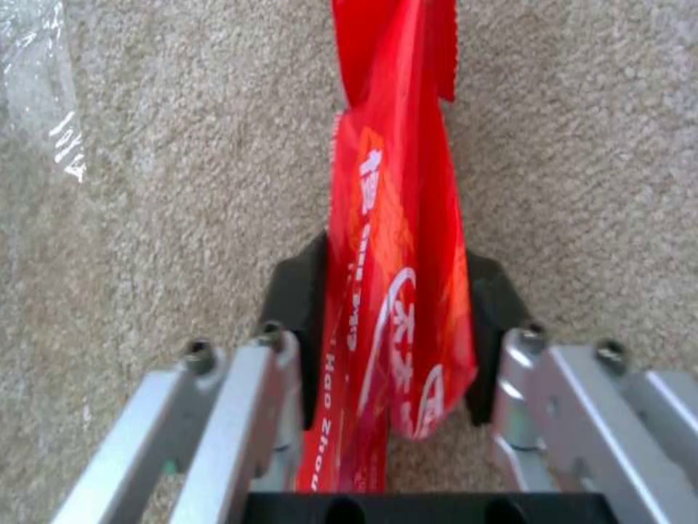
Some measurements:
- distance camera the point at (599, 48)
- 12.9cm
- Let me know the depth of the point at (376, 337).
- 8.6cm
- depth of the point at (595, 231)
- 11.9cm
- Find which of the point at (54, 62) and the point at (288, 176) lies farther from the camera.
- The point at (54, 62)
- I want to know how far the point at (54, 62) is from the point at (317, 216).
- 18.0cm
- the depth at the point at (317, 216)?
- 14.6cm
